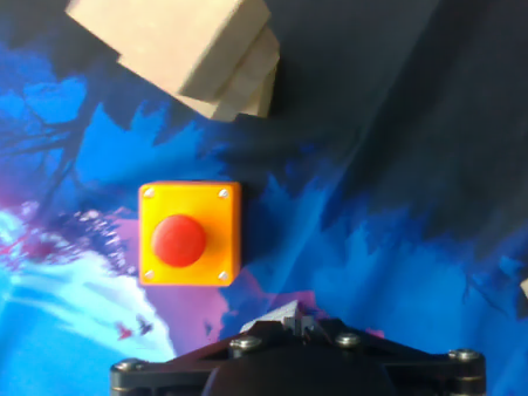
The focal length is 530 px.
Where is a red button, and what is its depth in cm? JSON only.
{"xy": [178, 239], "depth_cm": 40.1}
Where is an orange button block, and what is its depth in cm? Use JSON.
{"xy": [189, 209], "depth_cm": 42.1}
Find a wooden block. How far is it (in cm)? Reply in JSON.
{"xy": [180, 21], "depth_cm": 23.2}
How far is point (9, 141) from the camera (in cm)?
49.5
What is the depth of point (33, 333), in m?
0.503
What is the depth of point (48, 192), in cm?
49.5
